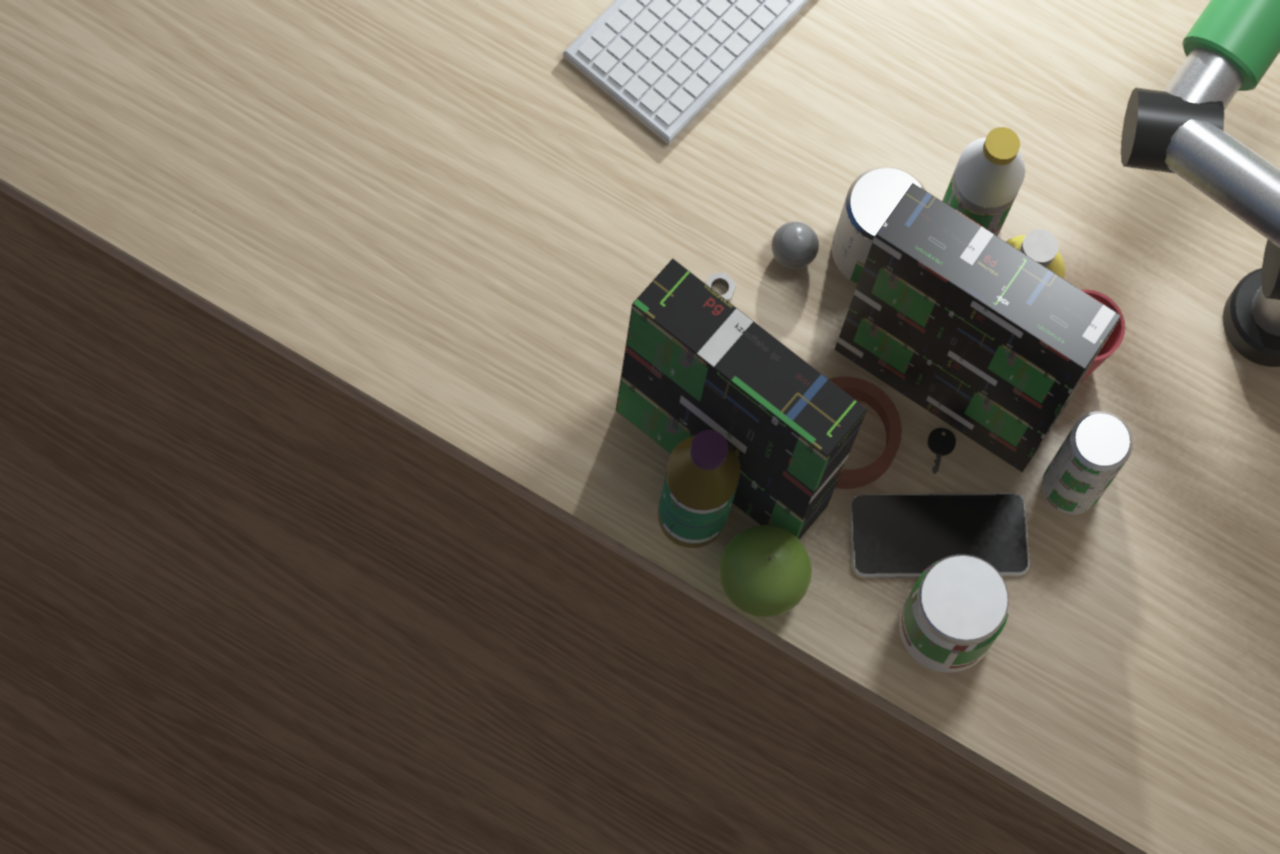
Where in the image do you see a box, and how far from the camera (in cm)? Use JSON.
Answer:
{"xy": [736, 397], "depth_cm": 227.9}

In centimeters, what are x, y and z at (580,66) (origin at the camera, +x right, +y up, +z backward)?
(-5.4, 32.9, -261.4)

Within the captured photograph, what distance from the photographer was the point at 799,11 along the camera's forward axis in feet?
8.706

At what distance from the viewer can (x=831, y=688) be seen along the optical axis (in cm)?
330.5

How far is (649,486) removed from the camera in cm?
250.2

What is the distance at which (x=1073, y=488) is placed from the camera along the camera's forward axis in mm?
2450

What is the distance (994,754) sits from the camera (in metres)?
2.444

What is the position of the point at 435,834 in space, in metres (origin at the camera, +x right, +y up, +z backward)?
(-0.230, -0.459, -3.224)

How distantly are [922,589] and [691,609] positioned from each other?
96.2 centimetres

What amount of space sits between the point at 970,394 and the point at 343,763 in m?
1.086

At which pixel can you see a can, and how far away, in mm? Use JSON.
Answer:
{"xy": [1087, 462], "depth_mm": 2392}

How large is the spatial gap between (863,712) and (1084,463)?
0.959 m

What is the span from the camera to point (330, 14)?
8.626 ft

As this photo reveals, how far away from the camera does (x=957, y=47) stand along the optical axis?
8.714ft

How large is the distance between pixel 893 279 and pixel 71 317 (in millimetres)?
1369

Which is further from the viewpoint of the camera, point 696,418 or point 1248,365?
point 1248,365

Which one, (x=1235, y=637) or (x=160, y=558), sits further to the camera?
(x=160, y=558)

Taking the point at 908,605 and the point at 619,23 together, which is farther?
the point at 619,23

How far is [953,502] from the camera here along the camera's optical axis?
8.219 feet
